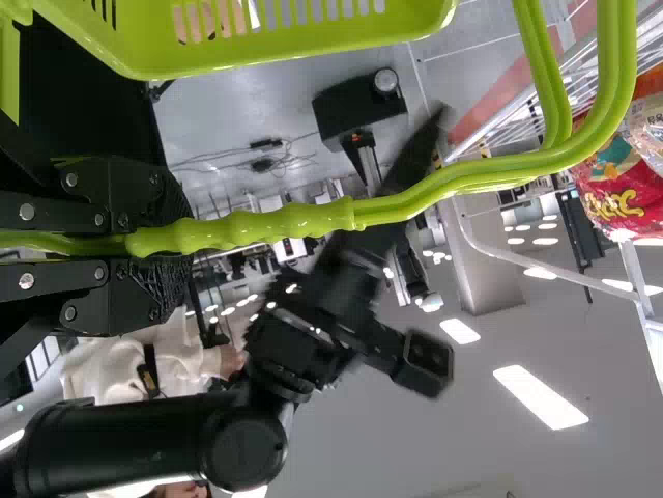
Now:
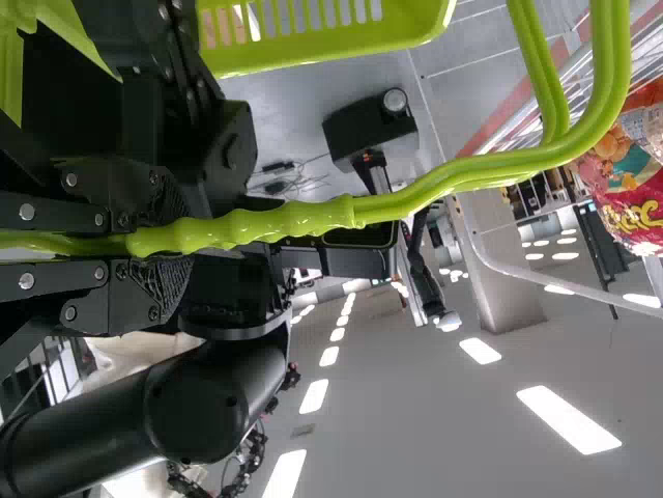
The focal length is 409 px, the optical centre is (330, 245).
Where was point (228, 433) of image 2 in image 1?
moved
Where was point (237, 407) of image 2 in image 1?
moved
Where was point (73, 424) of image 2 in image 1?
moved
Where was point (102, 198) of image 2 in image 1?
on the gripper
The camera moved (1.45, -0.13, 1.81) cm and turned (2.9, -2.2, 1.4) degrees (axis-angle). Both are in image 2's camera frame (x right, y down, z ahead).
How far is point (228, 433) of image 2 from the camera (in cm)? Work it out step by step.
Same point in image 1: it moved, so can't triangulate
Depth ≈ 28.1 cm
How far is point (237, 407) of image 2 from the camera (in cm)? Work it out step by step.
Same point in image 1: it moved, so can't triangulate
Depth ≈ 28.4 cm
